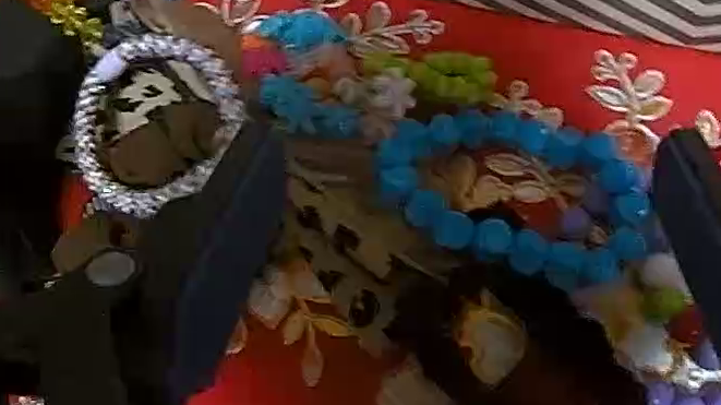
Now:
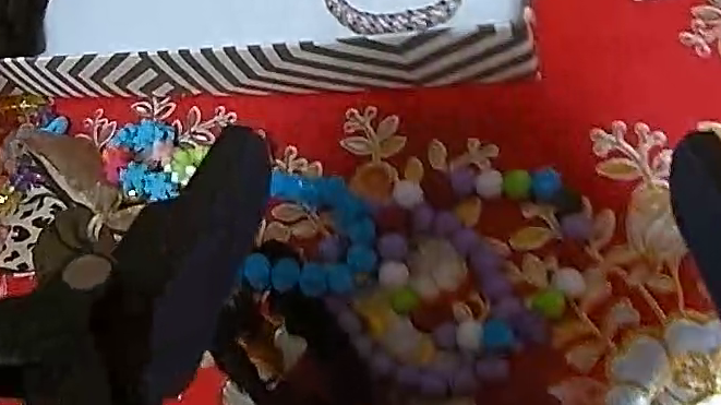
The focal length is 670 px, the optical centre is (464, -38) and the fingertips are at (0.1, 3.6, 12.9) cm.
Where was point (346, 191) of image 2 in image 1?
[613, 153]
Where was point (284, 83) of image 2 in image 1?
[523, 0]
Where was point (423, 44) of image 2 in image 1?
out of view
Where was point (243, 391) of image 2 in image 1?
[435, 387]
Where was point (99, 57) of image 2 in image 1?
out of view
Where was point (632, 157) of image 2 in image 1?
out of view
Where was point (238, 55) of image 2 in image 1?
out of view
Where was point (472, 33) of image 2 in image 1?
out of view
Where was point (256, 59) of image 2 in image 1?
out of view
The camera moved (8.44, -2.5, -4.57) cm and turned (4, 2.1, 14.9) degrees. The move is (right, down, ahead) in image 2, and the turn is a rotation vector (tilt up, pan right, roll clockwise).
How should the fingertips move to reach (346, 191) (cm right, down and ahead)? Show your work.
Same point in image 1: (613, 153)
Lens distortion: small
With the camera's turn undone = (613, 153) rotated by (-4, -2.1, -14.9) degrees = (641, 160)
Shift in x = 641 - 346 = 295 px
Pixels from centre = 641 - 464 = 177 px
Depth = (focal length * move right - pixels from centre * move ahead) / shift = (670 * 8.44 - 177 * (-4.57)) / 295 = (5654.8 - (-808.89)) / 295 = 6463.69 / 295 = 21.9 cm
Right of the camera ≈ -4.1 cm
Down from the camera ≈ 7.9 cm
Offset = (right, down, depth) - fingertips = (-4.1, 7.9, 21.9) - (0.1, 3.6, 12.9) = (-4.2, 4.3, 9.0) cm
Between the fingers? no
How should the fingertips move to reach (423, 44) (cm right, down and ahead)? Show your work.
Same point in image 1: out of view, so can't triangulate
Depth by eye ≈ 21.6 cm
Right of the camera = (x - centre x) * depth / focal length = (423 - 464) * 21.6 / 670 = -1.3 cm
Down from the camera = (y - centre y) * depth / focal length = (44 - (-38)) * 21.6 / 670 = 2.6 cm
Offset = (right, down, depth) - fingertips = (-1.3, 2.6, 21.6) - (0.1, 3.6, 12.9) = (-1.4, -1.0, 8.7) cm
Between the fingers? no
